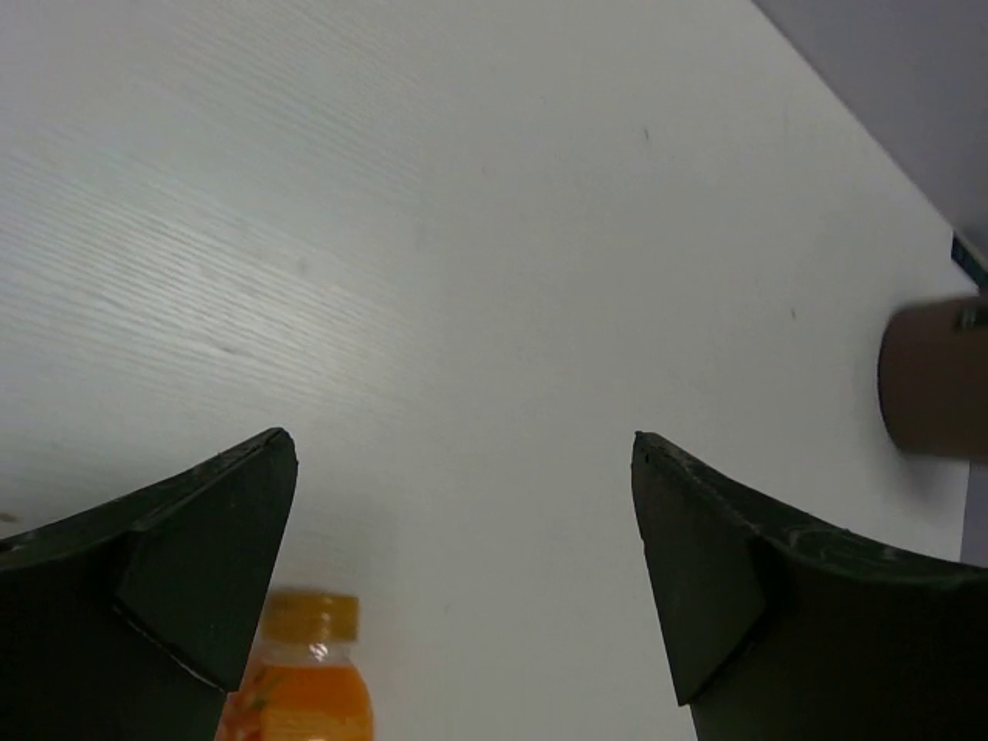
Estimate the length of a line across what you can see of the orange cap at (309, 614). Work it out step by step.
Real span ≈ 2.1 cm
Endpoints: (309, 592), (309, 644)
Span in the image = 644 − 592 = 52 px
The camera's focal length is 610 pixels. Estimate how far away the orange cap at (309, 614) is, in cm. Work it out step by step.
Depth = focal length × real span / span in the image = 610 × 2.1 / 52 = 24.6 cm
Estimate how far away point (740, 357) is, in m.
0.462
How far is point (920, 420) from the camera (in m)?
0.554
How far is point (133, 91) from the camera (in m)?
0.249
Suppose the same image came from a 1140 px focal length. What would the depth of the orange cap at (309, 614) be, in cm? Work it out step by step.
Depth = focal length × real span / span in the image = 1140 × 2.1 / 52 = 46.0 cm
